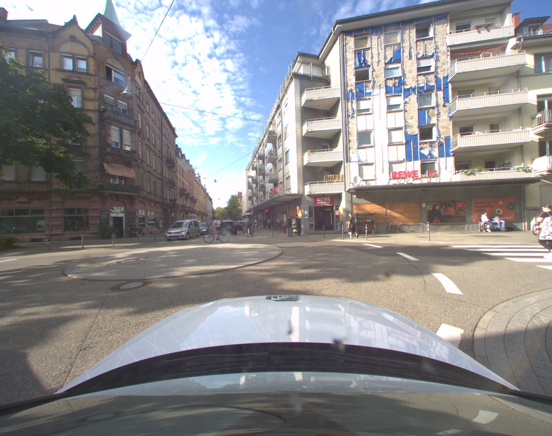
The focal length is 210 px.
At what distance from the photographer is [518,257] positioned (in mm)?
6882

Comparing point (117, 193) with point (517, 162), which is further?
point (117, 193)

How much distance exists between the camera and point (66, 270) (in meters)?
6.67

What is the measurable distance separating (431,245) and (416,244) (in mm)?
659

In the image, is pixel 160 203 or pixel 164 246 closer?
pixel 164 246

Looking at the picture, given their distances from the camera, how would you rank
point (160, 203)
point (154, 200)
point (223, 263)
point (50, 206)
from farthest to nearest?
point (160, 203) > point (154, 200) > point (50, 206) > point (223, 263)

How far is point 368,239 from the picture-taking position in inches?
497

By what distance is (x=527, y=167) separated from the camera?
48.1 feet

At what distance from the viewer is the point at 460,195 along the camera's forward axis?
1604cm

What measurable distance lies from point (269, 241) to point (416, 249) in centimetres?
825

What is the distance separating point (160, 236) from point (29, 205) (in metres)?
10.6

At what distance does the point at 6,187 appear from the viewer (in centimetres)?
1789

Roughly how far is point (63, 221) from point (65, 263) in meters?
15.6

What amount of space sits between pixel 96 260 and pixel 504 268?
13.4m

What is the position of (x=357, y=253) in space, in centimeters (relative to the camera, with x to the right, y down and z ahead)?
(308, 143, 815)

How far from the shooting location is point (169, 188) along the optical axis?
36030 millimetres

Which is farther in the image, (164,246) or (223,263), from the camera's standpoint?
(164,246)

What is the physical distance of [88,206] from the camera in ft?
63.1

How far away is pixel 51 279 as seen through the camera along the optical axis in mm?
5674

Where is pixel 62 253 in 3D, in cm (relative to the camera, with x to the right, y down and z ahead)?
(-1277, 211, 1211)

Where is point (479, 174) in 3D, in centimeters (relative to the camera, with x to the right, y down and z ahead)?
(1456, -307, 1509)

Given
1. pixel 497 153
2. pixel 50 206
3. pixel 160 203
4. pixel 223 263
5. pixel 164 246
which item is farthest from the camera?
pixel 160 203

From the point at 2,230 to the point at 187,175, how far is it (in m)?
39.3
